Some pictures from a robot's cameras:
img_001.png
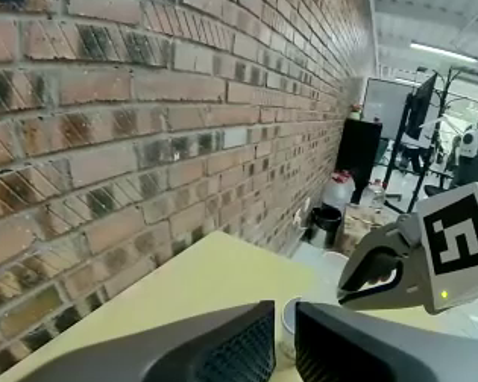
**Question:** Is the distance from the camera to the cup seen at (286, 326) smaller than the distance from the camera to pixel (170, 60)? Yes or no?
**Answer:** yes

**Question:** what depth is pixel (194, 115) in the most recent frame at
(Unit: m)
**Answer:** 0.486

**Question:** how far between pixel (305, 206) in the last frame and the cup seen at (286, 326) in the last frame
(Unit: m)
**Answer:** 1.410

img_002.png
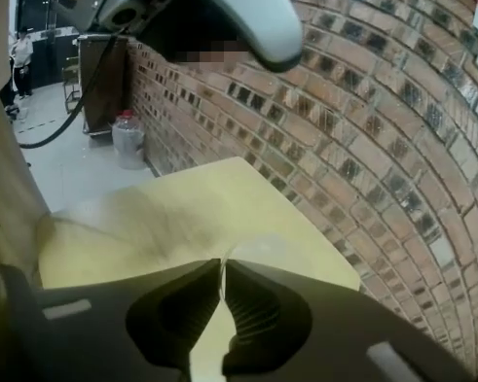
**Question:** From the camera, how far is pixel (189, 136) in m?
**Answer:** 0.710

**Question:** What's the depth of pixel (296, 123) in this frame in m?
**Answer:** 0.384

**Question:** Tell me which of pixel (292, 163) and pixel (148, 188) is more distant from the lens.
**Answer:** pixel (292, 163)

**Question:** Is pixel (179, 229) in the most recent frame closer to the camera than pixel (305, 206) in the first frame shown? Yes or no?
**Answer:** yes

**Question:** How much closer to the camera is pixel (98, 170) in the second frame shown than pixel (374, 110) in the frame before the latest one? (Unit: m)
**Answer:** 1.889

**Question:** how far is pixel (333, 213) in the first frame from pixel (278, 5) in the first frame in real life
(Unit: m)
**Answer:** 1.617

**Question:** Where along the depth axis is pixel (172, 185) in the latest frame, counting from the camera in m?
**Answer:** 0.333

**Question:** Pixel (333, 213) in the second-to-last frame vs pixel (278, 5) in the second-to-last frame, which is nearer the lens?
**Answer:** pixel (278, 5) in the second-to-last frame

